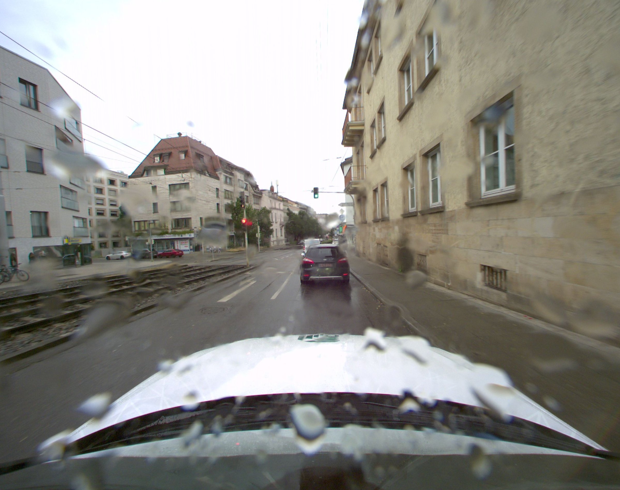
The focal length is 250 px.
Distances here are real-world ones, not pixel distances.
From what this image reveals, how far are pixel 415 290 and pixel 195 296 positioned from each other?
633cm

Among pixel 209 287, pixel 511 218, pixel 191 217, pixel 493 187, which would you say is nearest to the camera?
pixel 511 218

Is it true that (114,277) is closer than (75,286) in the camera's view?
No

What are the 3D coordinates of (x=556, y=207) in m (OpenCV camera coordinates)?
(3.55, -0.53, 3.52)

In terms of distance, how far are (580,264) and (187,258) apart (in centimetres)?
5111

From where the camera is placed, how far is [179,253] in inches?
1630

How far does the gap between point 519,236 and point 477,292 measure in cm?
172

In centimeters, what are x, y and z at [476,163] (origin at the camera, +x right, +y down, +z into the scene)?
(368, -178, 545)

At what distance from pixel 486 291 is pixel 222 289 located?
25.4 feet

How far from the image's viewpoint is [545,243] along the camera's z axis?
3754 mm

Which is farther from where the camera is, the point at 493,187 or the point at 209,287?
the point at 209,287

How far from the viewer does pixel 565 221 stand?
342 centimetres

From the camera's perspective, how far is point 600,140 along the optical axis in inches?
115

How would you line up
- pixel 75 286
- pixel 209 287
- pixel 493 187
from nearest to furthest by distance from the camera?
pixel 493 187 < pixel 209 287 < pixel 75 286

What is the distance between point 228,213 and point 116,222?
109 feet

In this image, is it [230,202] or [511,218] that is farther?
[230,202]

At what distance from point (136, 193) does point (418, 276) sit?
2157 inches

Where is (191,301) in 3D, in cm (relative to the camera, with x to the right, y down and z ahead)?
(-332, 155, 717)

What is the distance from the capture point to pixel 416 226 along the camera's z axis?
339 inches

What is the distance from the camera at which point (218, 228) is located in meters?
52.4

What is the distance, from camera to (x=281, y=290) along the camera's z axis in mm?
7939

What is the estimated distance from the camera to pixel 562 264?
3.51m

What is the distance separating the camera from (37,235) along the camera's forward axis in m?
23.3
